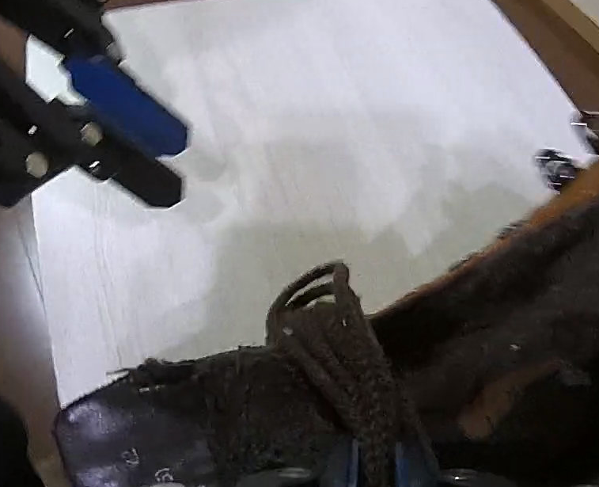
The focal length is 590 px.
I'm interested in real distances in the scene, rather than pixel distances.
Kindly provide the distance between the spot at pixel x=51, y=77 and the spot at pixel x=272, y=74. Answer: 155mm.
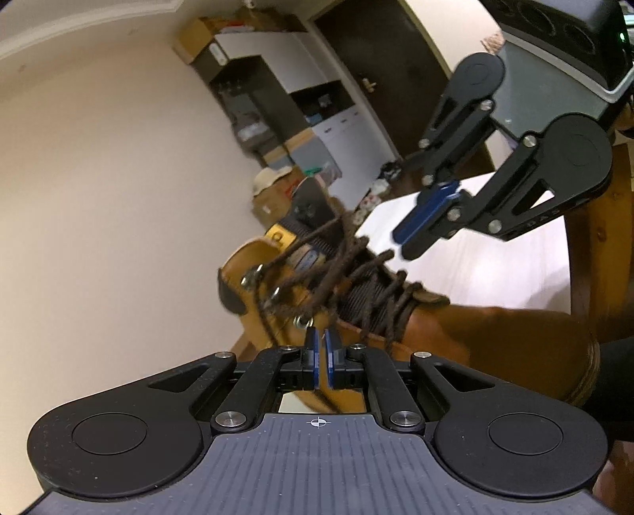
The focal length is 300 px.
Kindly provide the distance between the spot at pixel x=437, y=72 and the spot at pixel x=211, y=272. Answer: 3026mm.
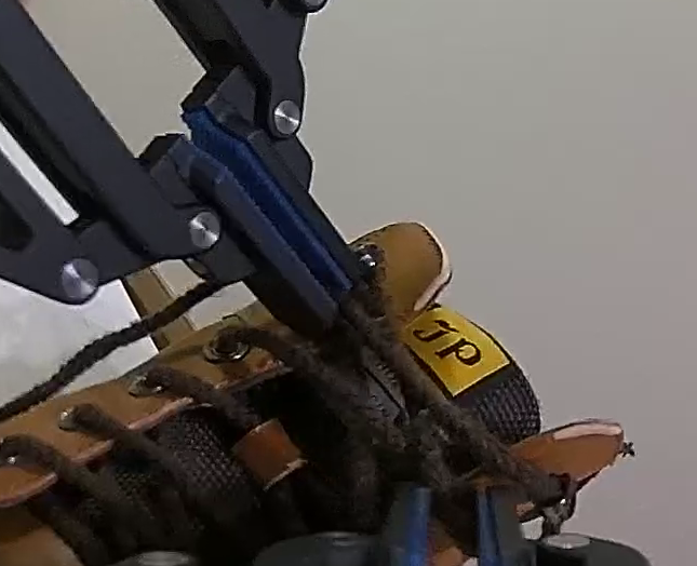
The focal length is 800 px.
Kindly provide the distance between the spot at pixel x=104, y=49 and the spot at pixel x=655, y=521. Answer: 1859mm.
